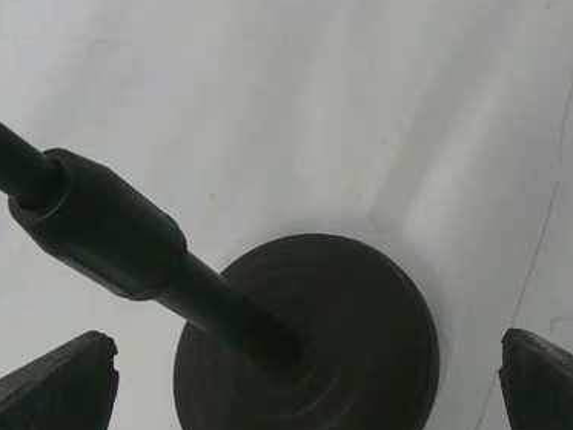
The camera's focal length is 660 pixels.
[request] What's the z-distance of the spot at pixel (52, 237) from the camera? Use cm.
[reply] About 15.6 cm.
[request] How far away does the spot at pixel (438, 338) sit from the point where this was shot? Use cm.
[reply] About 24.7 cm.
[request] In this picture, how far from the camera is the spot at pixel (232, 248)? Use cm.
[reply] About 30.7 cm.
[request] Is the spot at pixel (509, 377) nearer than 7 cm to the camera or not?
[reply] No.
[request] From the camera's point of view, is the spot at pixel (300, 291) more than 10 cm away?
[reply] Yes.
